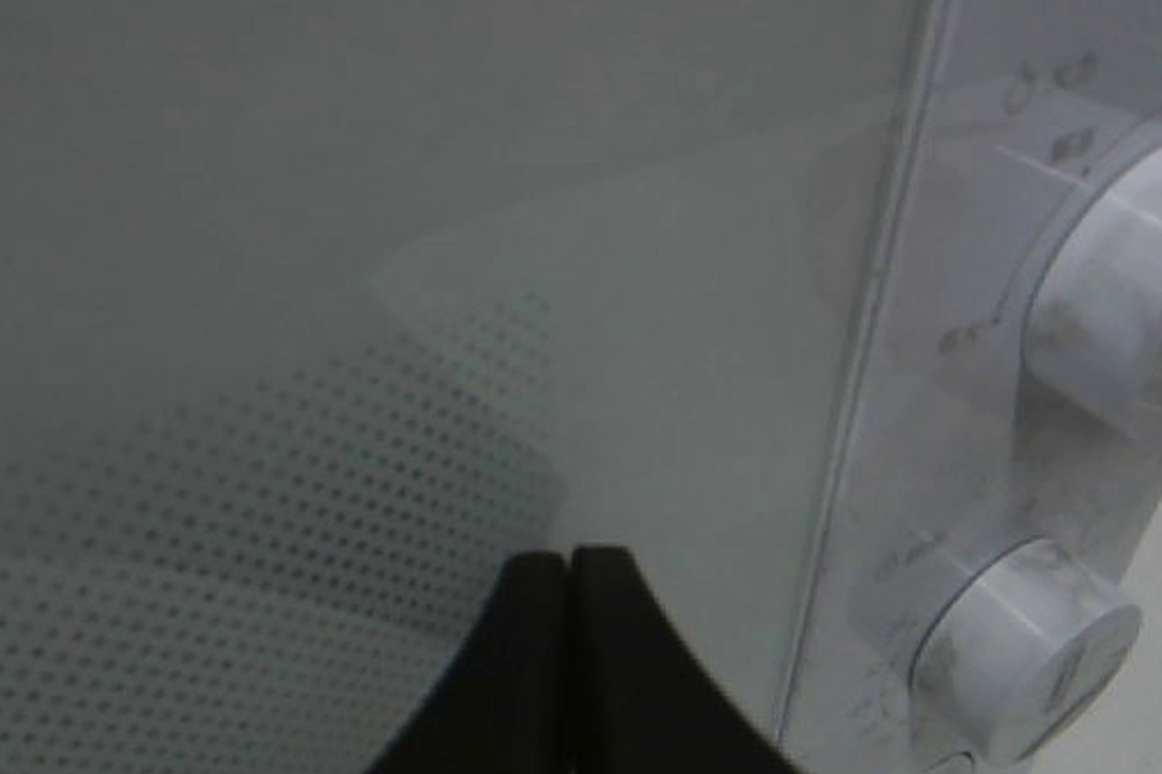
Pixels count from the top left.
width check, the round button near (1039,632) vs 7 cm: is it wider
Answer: no
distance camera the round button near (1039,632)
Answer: About 17.7 cm from the camera.
